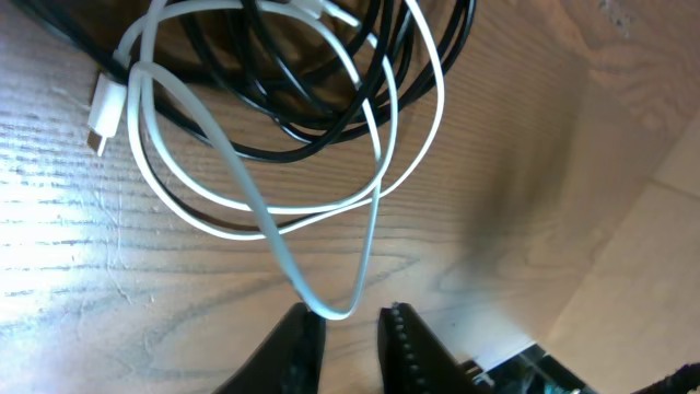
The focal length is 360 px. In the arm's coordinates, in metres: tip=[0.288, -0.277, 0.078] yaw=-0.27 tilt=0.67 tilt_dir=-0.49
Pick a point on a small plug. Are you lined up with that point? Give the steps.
Small plug: at (111, 91)
Going straight down, the gripper lands at: (228, 186)
Offset right in the picture ≈ -0.030 m
Offset up in the picture ≈ 0.050 m
Picture right, in the arm's axes = (cos(yaw), sin(yaw)) = (cos(-0.27), sin(-0.27)) = (0.964, -0.267)
Picture up, in the arm's axes = (-sin(yaw), cos(yaw)) = (0.267, 0.964)
Move = offset right × picture right + offset up × picture up = -0.030 × (0.964, -0.267) + 0.050 × (0.267, 0.964) = (-0.016, 0.056) m
Goal = tip + move = (0.288, -0.277) + (-0.016, 0.056) = (0.272, -0.221) m
Length of the move = √((-0.016)² + 0.056²) = 0.058 m
Lined up (within 0.02 m)? 0.058 ≥ 0.02, so no
